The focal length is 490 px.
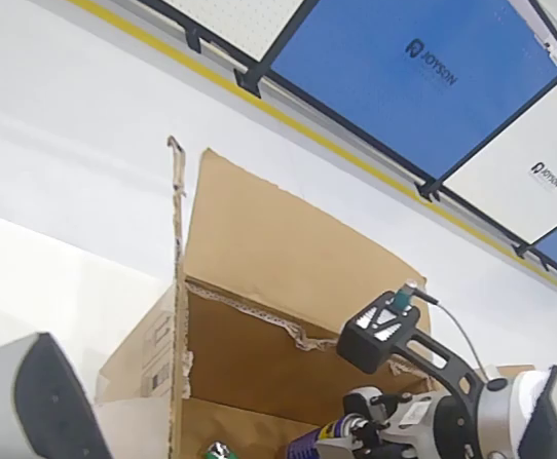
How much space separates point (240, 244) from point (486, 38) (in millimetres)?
2671

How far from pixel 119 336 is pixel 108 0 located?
214.8 cm

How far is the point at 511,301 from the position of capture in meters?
3.30

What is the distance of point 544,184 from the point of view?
3.53 metres

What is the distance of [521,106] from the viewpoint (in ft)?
9.84

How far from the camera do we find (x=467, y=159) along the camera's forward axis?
10.670 feet

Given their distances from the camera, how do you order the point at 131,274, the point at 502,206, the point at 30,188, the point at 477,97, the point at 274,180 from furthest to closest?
the point at 502,206 > the point at 477,97 > the point at 274,180 > the point at 30,188 > the point at 131,274

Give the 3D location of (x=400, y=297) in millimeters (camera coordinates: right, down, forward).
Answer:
(89, 48, 354)

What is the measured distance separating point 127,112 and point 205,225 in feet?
5.26

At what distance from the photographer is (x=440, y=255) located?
2962 mm

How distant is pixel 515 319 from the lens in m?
3.14

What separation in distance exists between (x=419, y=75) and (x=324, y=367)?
8.477ft

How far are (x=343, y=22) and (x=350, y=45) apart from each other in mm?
125

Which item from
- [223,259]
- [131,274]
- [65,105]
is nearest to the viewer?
[223,259]

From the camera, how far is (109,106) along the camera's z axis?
6.000ft

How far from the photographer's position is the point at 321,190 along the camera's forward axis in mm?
2468

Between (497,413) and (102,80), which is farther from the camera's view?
(102,80)

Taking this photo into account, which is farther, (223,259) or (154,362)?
(223,259)

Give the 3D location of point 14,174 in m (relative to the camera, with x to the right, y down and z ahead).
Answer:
(-0.696, -0.144, 1.384)

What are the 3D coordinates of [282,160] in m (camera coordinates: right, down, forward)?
(0.021, -0.308, 2.391)

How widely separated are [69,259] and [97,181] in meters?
1.10

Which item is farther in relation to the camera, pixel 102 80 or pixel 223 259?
pixel 102 80

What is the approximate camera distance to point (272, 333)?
42.1 cm
